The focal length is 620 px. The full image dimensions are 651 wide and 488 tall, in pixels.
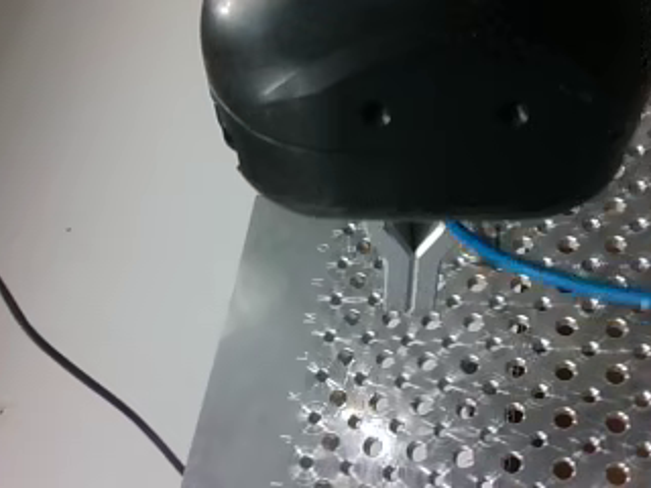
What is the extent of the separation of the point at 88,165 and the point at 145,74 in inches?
11.04

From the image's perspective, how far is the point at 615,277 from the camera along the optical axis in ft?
0.88

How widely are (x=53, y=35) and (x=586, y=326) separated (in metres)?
1.86

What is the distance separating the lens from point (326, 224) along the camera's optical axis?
0.34 meters

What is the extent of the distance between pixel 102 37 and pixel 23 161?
40.1 centimetres

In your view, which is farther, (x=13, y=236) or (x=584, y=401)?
(x=13, y=236)

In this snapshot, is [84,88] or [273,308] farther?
[84,88]

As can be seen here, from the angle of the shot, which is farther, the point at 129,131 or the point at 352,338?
the point at 129,131

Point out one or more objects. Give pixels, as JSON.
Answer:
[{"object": "blue cable", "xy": [584, 291]}]

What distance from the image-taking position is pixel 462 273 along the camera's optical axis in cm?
29.4

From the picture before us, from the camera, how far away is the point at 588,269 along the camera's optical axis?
27.6cm

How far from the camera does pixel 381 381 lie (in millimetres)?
286

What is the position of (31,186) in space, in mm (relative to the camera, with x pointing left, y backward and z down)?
(687, -1502, -135)

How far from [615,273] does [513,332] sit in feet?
0.17

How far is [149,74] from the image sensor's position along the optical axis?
156.2cm

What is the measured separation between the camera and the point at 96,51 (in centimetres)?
168.6

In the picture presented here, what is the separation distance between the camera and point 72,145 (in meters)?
1.53

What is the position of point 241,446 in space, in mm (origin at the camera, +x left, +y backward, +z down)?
(40, -295, 96)
